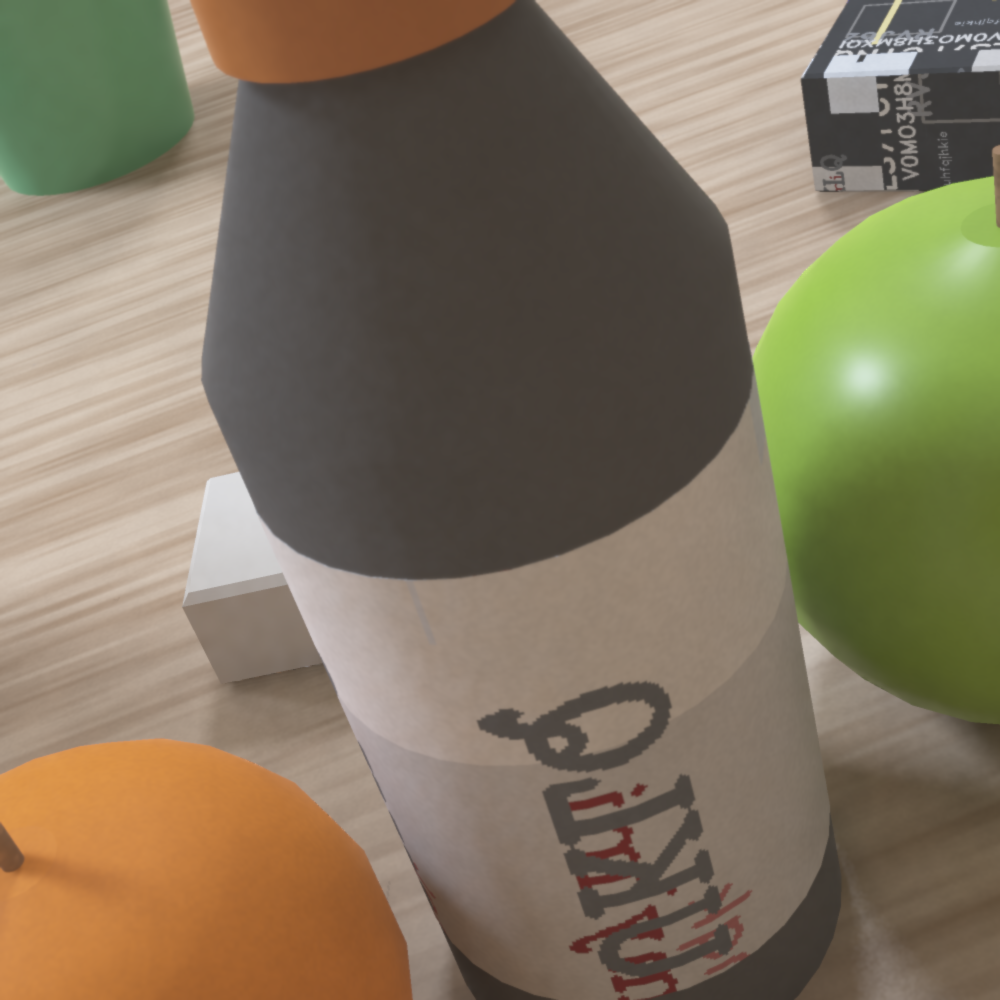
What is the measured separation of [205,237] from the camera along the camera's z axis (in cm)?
41.0

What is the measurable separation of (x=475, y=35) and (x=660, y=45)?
32.5cm

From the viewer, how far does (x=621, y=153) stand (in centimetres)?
13.6

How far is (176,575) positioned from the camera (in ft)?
0.968

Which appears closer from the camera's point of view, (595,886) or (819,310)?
(595,886)

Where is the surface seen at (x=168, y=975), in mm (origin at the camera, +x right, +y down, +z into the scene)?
(-32, 47, 150)

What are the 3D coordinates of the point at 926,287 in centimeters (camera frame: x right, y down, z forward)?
(5.2, -2.6, 18.6)

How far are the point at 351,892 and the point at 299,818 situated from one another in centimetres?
1.0

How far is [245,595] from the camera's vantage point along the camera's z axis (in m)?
0.253

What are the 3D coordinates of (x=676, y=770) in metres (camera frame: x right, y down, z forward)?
(0.018, 0.028, 0.160)

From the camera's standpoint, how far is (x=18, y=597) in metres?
0.302

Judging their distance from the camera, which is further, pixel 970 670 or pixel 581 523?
pixel 970 670

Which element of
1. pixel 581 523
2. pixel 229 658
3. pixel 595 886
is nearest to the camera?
pixel 581 523

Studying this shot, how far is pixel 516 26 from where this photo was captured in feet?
0.429

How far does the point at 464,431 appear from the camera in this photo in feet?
0.430

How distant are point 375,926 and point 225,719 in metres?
0.096

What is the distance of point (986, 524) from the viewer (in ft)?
0.580

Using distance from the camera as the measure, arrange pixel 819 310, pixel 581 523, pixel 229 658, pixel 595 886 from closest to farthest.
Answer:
pixel 581 523, pixel 595 886, pixel 819 310, pixel 229 658

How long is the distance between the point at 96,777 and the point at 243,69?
0.266 ft

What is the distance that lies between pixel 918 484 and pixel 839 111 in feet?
0.577

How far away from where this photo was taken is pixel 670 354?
0.444 feet

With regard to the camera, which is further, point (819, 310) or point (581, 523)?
point (819, 310)
